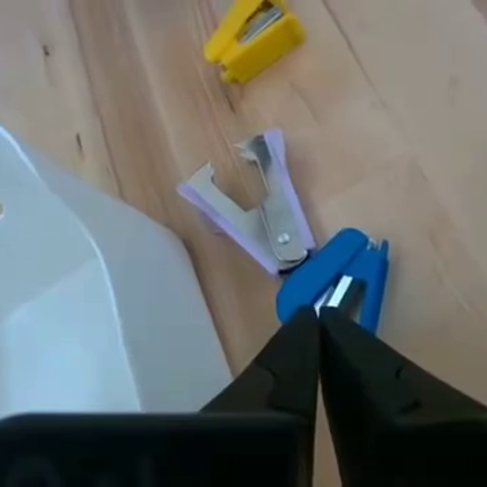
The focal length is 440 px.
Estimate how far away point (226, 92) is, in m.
0.194
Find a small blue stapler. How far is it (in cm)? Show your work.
Pixel: (340, 277)
Edges: (293, 272), (384, 283)
Size in the image = √((384 − 293)² + (283 − 272)²) = 92 px
Real size ≈ 3.1 cm
Distance = focal length × real size / size in the image = 440 × 3.1 / 92 = 14.8 cm
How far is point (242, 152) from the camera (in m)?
0.175
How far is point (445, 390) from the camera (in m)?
0.065
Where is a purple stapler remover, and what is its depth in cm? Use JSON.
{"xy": [268, 229], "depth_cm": 15.5}
